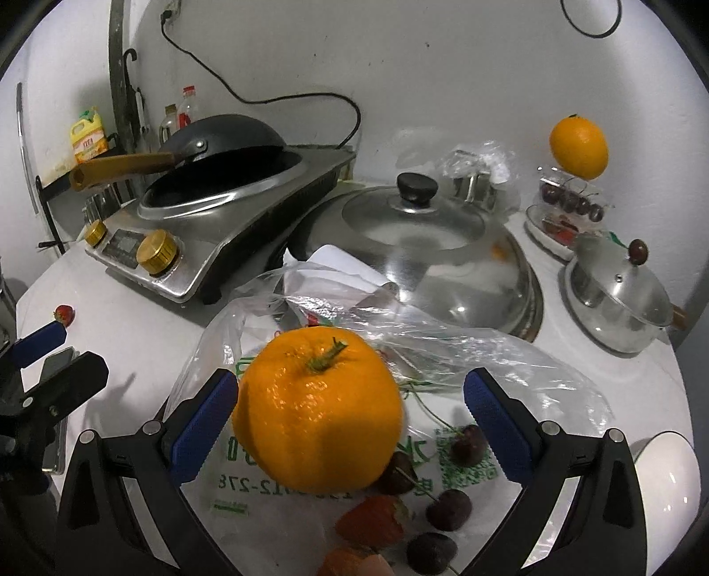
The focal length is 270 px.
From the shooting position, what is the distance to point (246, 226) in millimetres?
235

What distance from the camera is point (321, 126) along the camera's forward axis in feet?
1.641

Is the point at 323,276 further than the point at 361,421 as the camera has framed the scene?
Yes

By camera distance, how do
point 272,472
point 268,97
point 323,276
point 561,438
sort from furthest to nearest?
point 268,97
point 323,276
point 272,472
point 561,438

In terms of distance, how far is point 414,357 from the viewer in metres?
0.164

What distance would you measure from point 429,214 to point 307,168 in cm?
19.0

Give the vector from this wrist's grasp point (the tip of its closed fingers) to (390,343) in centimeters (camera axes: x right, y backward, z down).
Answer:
(2.4, -4.0, -0.3)

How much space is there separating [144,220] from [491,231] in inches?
16.12

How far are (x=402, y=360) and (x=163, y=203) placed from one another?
0.334 m

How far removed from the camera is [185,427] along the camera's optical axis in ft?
0.220

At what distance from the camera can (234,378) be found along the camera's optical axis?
106mm

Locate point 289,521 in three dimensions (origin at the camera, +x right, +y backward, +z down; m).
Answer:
(-0.037, -0.119, 0.141)

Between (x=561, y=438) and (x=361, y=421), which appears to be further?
(x=361, y=421)

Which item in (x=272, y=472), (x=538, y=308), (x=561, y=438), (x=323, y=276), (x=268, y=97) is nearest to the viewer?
(x=561, y=438)

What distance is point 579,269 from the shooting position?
8.32 inches

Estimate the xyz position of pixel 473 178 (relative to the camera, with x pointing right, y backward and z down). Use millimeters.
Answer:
(176, -339, -160)

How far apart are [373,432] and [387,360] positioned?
7.2cm

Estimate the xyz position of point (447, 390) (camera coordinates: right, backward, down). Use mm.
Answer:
(73, -186, 76)

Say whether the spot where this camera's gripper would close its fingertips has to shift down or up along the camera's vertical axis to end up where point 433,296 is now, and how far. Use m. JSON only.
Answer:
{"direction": "up", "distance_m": 0.031}

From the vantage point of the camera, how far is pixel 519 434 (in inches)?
2.48

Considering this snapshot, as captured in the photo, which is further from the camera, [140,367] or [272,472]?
[140,367]

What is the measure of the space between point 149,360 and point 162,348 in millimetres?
19

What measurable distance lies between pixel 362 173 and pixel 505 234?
1.199ft

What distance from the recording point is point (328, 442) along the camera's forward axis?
0.316 ft

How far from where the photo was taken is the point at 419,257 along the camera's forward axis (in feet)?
0.736

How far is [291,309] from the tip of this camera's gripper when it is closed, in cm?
6.7

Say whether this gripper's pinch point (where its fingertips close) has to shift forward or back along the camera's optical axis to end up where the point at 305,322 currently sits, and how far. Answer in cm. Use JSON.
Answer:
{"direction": "forward", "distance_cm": 4.6}
